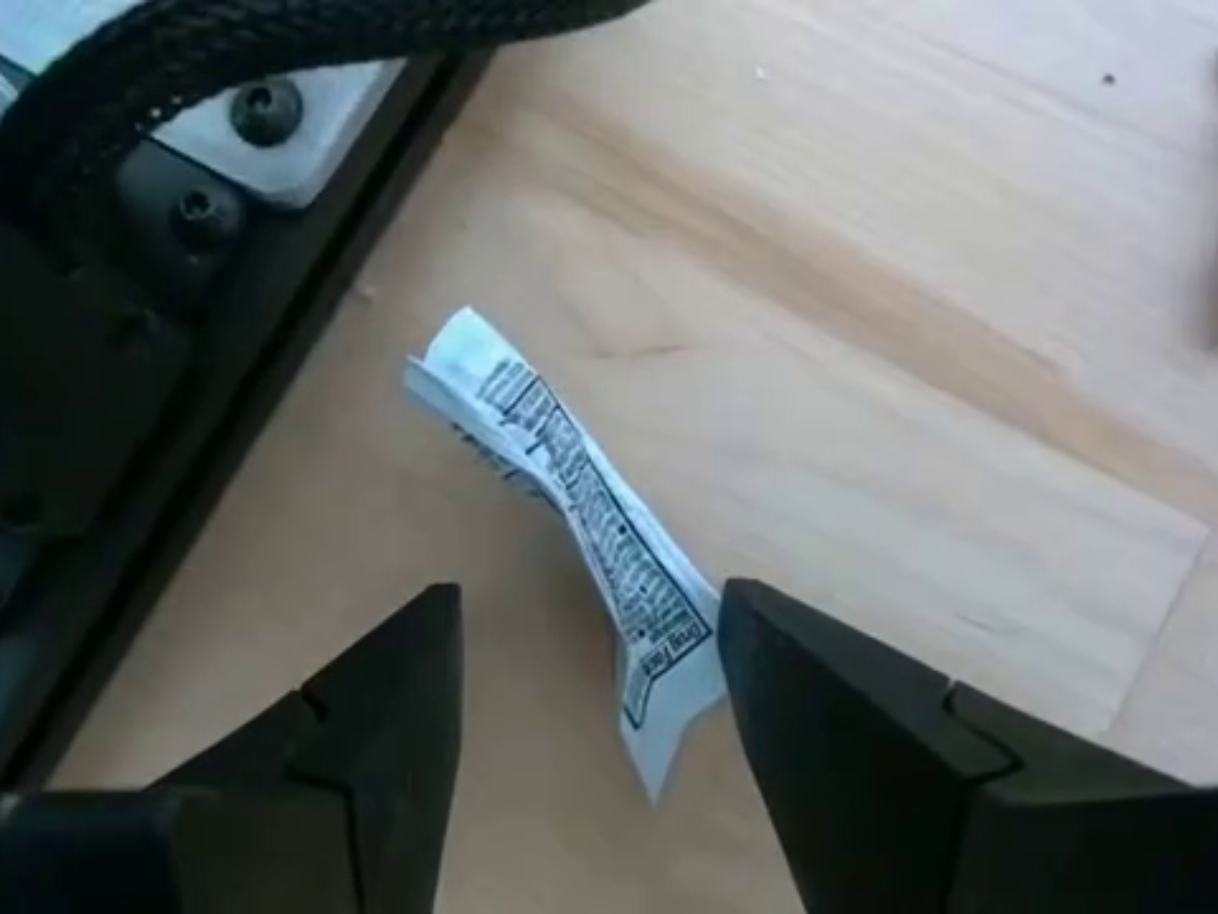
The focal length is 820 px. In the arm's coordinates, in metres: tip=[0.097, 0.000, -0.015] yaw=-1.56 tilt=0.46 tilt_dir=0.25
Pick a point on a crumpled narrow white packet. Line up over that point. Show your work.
Crumpled narrow white packet: pixel (630, 564)
Where the gripper would land: (587, 608)
Error right in the image ≈ 0.006 m
Error up in the image ≈ 0.006 m
Image right, in the arm's axes = (cos(yaw), sin(yaw)) = (cos(-1.56), sin(-1.56)) = (0.011, -1.000)
Image up, in the arm's axes = (-sin(yaw), cos(yaw)) = (1.000, 0.011)
Move = error right · image right + error up · image up = 0.006 · (0.011, -1.000) + 0.006 · (1.000, 0.011) = (0.006, -0.006) m
Goal = tip + move = (0.097, 0.000) + (0.006, -0.006) = (0.103, -0.006) m
Distance to move = √(0.006² + (-0.006)²) = 0.008 m
Lined up before the move (within 0.02 m)? 0.008 < 0.02, so yes
